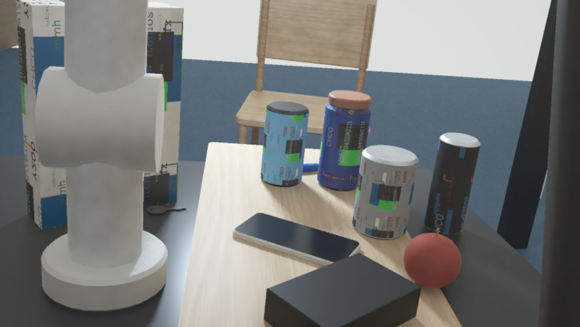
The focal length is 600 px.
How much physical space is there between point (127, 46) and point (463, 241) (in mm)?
515

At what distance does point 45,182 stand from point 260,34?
1.60 metres

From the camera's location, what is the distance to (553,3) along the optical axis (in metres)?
1.99

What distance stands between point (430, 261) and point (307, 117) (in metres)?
0.34

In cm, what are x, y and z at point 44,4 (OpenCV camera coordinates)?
(-26.8, -17.3, 65.6)

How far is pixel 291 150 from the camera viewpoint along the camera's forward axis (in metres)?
0.91

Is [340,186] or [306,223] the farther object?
[340,186]

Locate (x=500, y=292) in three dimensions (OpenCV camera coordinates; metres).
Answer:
(0.243, 0.149, 0.696)

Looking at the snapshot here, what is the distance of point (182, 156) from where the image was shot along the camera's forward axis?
2.87 m

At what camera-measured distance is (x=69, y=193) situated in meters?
0.58

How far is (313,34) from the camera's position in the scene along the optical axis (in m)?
2.21

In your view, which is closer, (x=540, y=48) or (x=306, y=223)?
(x=306, y=223)

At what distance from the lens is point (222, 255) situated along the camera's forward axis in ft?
2.34

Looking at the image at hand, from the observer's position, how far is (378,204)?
77.4 centimetres

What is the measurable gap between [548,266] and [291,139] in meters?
0.66

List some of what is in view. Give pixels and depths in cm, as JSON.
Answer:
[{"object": "key", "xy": [162, 209], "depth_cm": 80.9}, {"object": "can", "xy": [384, 192], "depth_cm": 76.7}, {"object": "box", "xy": [344, 297], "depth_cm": 58.3}]

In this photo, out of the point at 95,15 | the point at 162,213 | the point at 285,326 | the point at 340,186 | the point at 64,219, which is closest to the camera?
the point at 95,15

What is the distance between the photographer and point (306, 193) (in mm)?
919
